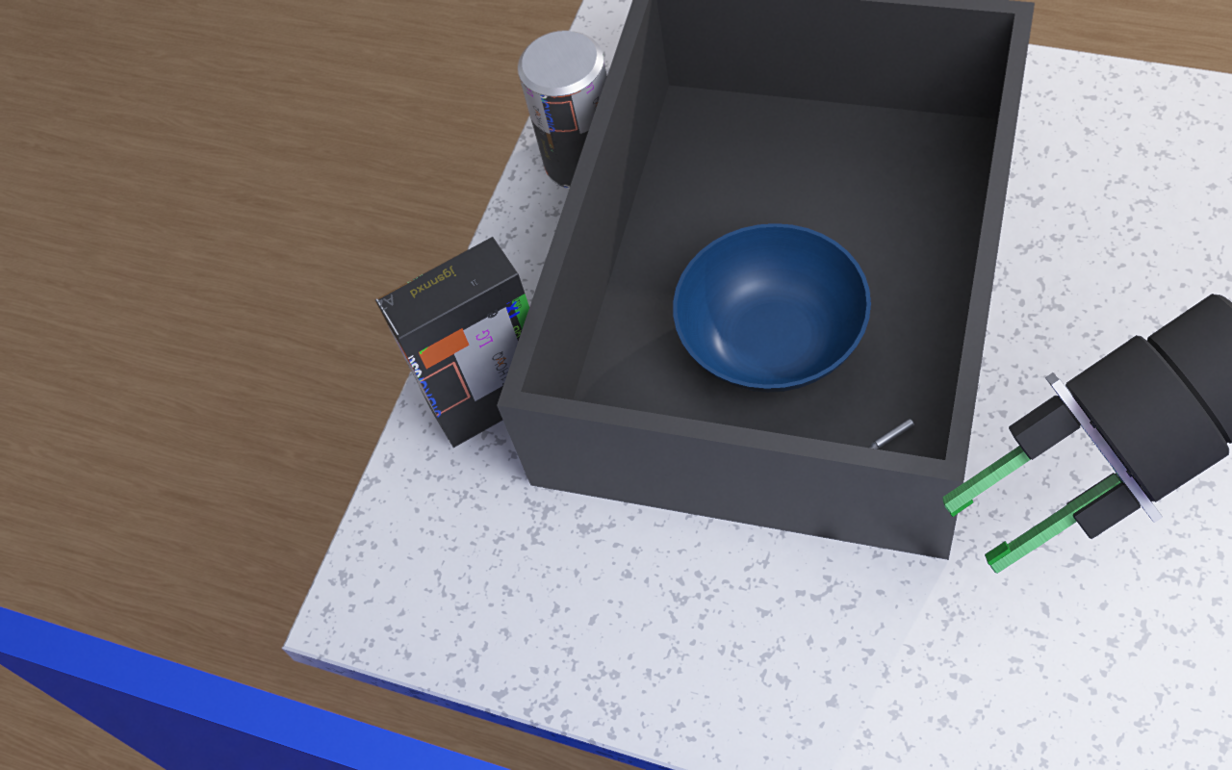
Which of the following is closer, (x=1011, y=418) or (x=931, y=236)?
(x=1011, y=418)

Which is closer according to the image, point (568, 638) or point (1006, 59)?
point (568, 638)

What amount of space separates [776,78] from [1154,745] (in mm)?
589

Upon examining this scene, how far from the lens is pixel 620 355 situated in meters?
1.047

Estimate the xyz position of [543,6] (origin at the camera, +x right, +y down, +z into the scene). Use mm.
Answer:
(-125, -650, 2365)

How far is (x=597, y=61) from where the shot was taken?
1.041 m

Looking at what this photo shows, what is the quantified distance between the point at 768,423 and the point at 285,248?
1.351 meters

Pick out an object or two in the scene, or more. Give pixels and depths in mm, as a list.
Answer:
- box (460,335): 928 mm
- bowl (772,307): 1046 mm

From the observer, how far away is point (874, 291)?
1.046 metres

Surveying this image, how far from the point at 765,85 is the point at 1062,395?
1.583ft

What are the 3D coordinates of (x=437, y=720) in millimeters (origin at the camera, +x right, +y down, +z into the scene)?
(-227, 426, 1751)

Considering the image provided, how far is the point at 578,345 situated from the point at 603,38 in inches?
13.30

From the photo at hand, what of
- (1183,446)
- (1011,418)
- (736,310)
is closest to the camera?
(1183,446)

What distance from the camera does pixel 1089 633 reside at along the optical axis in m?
0.896

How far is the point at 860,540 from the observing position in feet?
3.091

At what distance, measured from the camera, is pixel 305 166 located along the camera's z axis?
7.385 feet

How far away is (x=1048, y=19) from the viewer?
7.221 feet

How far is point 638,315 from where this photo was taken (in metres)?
1.063
